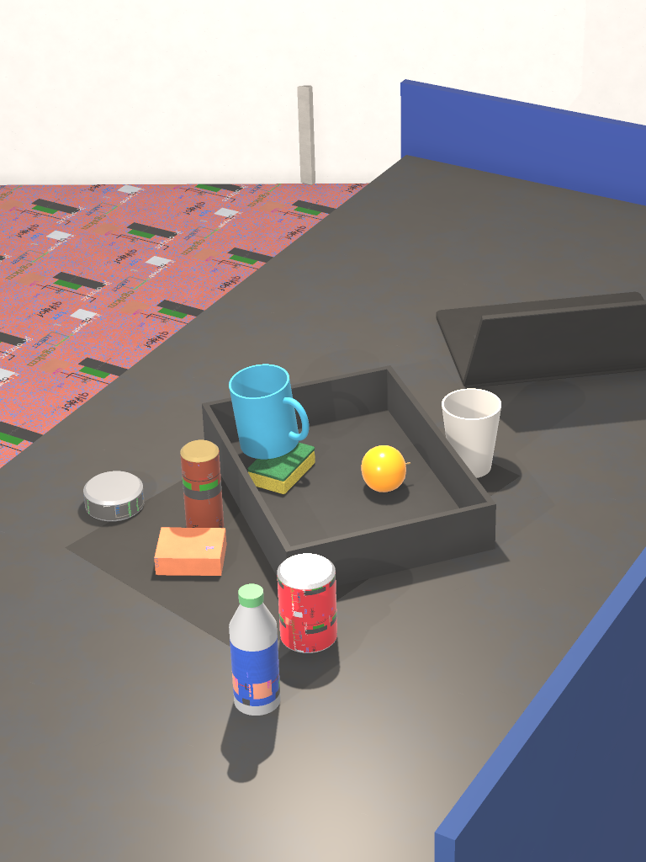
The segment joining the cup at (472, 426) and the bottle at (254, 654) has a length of 58 centimeters.
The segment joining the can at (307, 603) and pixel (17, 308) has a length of 294 centimeters.
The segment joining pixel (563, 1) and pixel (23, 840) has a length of 383 centimeters.
